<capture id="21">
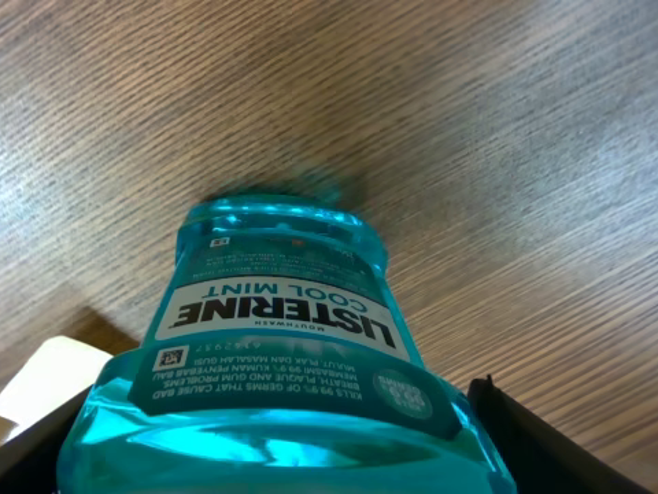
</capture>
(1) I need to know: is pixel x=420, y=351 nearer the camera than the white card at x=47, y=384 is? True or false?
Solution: False.
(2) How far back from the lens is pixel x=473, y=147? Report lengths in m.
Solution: 0.193m.
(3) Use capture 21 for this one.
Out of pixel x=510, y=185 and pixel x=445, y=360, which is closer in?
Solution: Pixel x=510, y=185.
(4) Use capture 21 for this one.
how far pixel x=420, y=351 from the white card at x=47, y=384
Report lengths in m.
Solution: 0.173m.
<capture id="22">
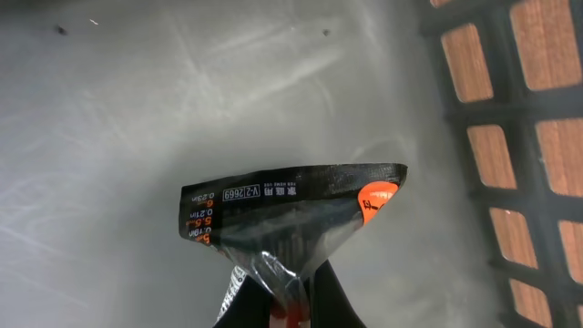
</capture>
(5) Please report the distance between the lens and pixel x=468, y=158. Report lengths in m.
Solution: 0.133m.
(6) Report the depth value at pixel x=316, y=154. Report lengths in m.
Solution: 0.116m.
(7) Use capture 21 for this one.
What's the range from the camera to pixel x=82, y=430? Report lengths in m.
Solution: 0.065m.
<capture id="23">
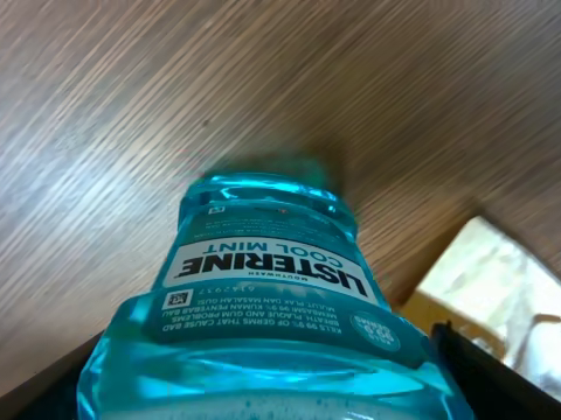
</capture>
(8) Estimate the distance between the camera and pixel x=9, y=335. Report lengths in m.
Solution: 0.210m.
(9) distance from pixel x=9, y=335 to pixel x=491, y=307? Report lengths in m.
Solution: 0.261m.
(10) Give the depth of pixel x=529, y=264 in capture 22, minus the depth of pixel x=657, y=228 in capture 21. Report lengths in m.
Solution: -0.103m.
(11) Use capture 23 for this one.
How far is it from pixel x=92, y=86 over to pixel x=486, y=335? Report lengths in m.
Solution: 0.225m.
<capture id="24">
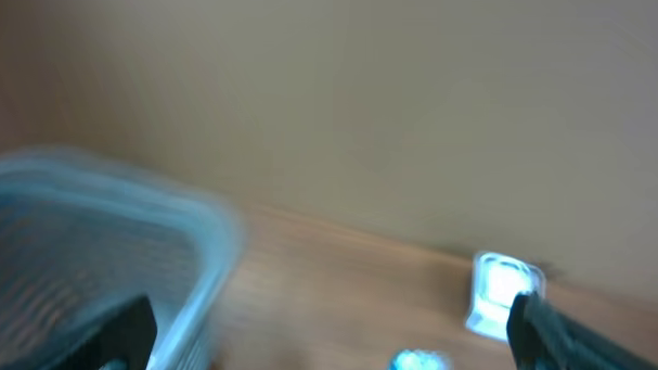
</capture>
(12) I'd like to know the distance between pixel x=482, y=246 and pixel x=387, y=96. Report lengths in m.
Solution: 0.375m.
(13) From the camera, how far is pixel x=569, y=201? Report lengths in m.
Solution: 0.573m.
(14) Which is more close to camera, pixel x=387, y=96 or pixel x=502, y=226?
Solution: Pixel x=387, y=96.
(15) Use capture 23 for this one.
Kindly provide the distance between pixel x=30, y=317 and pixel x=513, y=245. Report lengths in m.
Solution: 0.259m.
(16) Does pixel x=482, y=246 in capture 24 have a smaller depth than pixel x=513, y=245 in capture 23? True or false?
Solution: False.
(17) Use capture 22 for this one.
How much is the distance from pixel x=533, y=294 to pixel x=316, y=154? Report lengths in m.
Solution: 0.117m.
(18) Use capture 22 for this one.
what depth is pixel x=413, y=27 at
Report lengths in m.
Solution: 0.121m.
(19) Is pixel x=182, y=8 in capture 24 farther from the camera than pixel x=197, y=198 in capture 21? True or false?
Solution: True.
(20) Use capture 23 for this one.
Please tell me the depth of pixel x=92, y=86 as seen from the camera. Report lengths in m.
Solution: 0.165m.
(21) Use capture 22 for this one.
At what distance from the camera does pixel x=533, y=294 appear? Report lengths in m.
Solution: 0.130m.
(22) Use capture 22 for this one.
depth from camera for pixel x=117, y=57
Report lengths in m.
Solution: 0.093m.
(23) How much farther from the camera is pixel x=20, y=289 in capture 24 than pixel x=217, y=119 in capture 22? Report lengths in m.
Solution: 0.329m.
